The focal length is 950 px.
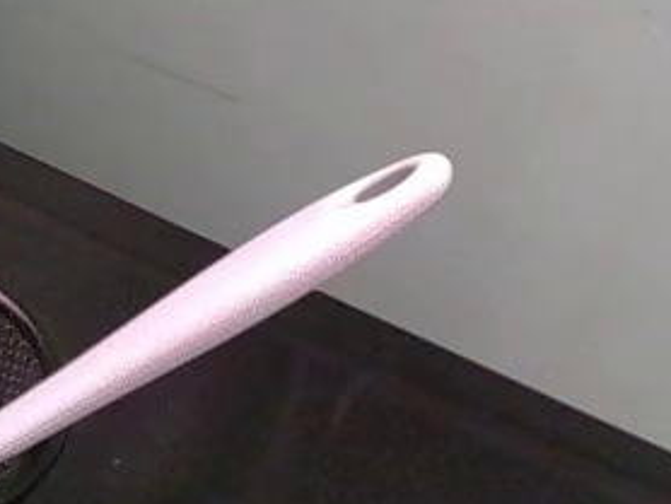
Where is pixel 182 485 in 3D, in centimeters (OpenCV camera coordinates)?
(-5.2, 7.9, 32.4)

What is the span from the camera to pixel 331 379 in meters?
0.391

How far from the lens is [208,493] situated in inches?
12.83

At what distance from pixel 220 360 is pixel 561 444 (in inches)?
5.78

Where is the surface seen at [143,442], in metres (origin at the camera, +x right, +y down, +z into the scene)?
(-0.067, 0.067, 0.334)

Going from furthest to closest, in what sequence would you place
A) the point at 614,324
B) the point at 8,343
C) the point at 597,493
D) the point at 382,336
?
the point at 614,324
the point at 382,336
the point at 597,493
the point at 8,343

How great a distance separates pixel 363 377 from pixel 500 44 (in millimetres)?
359

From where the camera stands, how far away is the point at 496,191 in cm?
72.2

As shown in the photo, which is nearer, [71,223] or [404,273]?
[71,223]

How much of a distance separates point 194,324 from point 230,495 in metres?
0.186

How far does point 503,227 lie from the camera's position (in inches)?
28.87

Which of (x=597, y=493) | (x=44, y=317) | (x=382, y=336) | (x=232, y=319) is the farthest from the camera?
(x=382, y=336)

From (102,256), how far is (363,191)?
26.6 centimetres

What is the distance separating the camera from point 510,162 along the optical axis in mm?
711

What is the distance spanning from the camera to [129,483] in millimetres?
318

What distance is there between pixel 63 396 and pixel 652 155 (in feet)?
1.949

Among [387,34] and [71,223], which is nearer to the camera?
[71,223]

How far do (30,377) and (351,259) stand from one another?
0.283ft

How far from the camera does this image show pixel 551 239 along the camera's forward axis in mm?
727

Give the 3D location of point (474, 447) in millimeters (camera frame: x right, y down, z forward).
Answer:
(55, 78, 387)

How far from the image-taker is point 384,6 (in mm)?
687

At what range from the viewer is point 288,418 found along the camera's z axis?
36.6 centimetres
